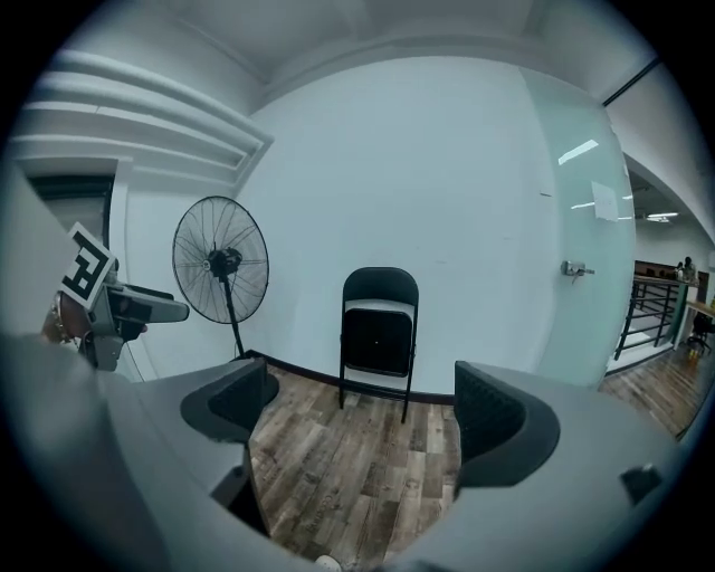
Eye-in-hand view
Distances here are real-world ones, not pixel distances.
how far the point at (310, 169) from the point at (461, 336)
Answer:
~145.8 centimeters
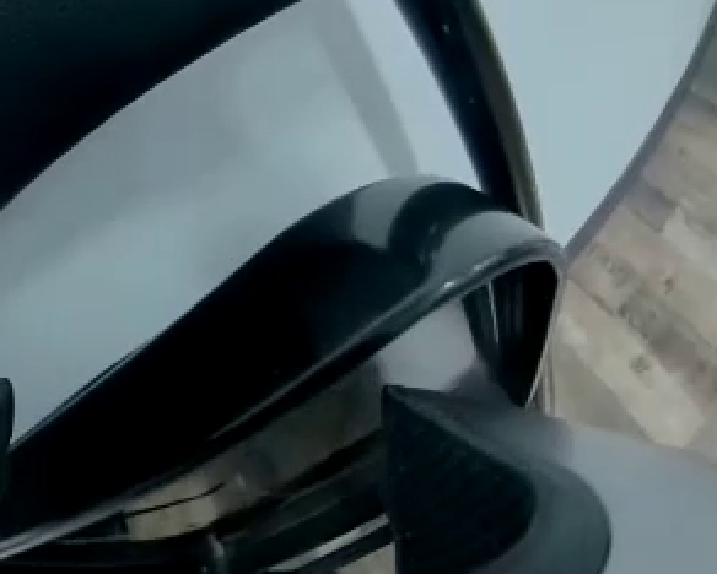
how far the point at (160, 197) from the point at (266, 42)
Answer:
~8.1 centimeters
